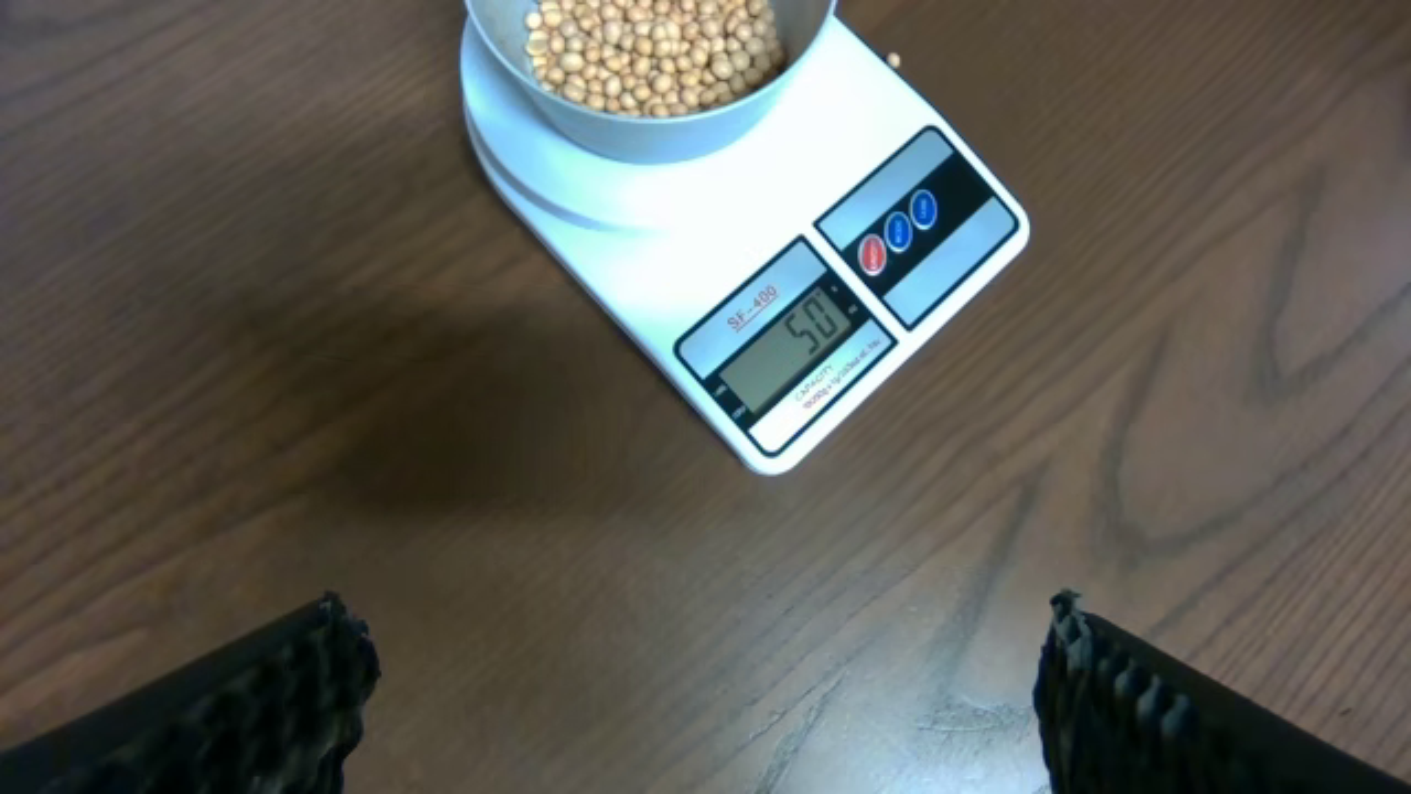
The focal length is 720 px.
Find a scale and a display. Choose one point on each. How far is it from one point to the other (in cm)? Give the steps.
Scale: pixel (781, 256), depth ≈ 27.0 cm
Display: pixel (810, 329), depth ≈ 26.8 cm
Offset across the image ≈ 3.0 cm
Depth offset = 27.0 - 26.8 = 0.2 cm
Straight-line distance = √(offset across the image² + depth offset²) = √(3.0² + 0.2²) = 3.0 cm
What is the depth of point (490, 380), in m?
0.277
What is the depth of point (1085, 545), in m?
0.274
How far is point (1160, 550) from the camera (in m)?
0.275
